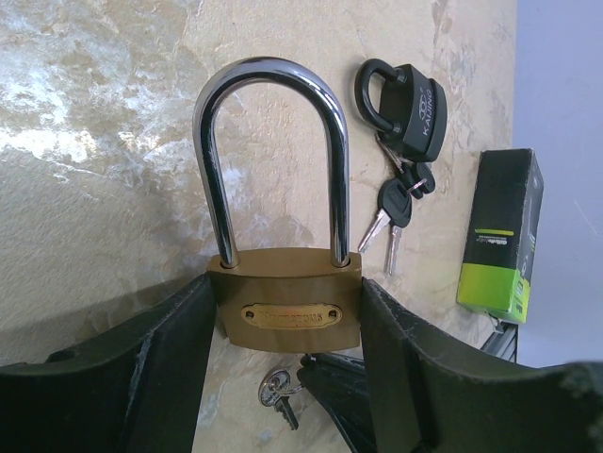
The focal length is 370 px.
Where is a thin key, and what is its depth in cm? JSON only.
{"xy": [281, 406], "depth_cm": 19.4}
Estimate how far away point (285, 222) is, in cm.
18.8
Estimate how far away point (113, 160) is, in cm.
12.3
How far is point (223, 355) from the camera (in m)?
0.16
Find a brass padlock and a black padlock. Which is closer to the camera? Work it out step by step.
Brass padlock: pixel (285, 299), depth ≈ 13.5 cm
Black padlock: pixel (411, 118), depth ≈ 23.5 cm
Comparison: 13.5 < 23.5
Answer: brass padlock
